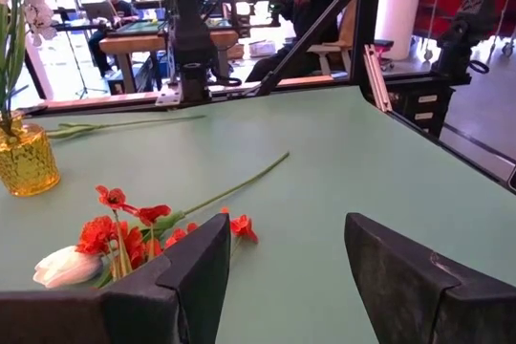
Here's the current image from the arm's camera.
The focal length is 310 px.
Coming at the vase from the side nearest the gripper: is that from the left or right in the image?
A) right B) left
A)
With the gripper at the image centre, which of its sides is more likely to bump the vase, left or right?
A) right B) left
B)
